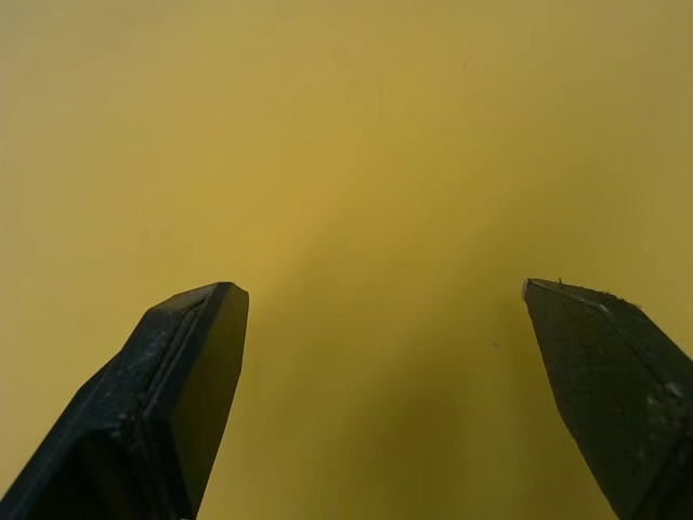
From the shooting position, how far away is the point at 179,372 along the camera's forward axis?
62 mm

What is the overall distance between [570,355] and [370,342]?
0.050 m

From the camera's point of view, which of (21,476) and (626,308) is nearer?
(21,476)

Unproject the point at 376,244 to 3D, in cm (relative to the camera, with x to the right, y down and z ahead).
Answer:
(1.0, -0.5, 13.5)

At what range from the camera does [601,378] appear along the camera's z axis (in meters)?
0.071

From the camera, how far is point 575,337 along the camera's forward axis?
0.079m

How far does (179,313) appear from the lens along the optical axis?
2.91 inches

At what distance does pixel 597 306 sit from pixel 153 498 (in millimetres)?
76

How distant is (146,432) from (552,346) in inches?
2.99

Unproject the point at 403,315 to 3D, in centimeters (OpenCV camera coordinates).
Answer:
(1.6, 1.5, 11.8)

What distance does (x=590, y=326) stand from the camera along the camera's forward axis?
0.243 ft

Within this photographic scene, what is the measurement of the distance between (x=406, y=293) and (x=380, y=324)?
1.2 cm

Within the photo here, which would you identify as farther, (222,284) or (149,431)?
(222,284)

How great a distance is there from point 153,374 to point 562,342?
7.4 centimetres

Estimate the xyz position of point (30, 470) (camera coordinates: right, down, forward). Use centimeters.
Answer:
(-3.9, 2.6, 5.3)

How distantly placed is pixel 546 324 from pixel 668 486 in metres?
0.036

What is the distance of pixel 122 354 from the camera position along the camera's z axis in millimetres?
65

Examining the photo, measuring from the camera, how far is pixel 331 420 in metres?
0.097

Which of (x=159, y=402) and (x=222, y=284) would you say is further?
(x=222, y=284)

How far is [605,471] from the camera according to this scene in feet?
0.230

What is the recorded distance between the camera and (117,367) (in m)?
0.062
